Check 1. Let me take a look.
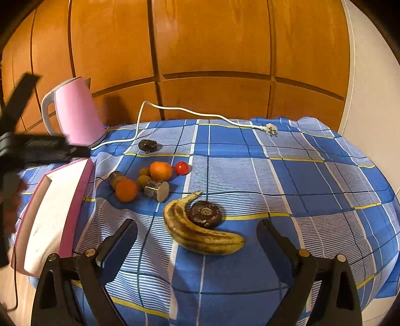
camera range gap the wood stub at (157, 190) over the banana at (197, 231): 5 cm
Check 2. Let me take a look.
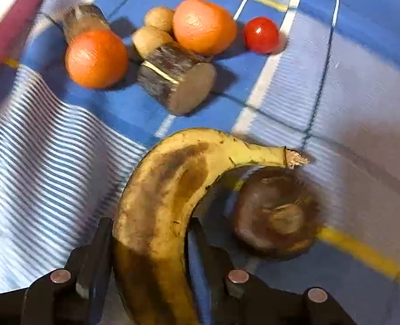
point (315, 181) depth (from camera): 14 cm
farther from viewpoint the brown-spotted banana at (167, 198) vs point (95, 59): point (95, 59)
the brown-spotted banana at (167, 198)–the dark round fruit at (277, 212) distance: 5 cm
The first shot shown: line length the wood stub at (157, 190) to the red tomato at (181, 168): 8 cm
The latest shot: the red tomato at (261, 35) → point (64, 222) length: 16 cm
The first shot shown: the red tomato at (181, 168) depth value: 28 cm
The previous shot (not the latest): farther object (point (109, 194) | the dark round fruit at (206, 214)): point (109, 194)
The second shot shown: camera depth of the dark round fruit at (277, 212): 11 cm
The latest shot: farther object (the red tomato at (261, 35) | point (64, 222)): the red tomato at (261, 35)
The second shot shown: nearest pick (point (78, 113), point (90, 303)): point (90, 303)
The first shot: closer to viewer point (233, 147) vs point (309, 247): point (309, 247)
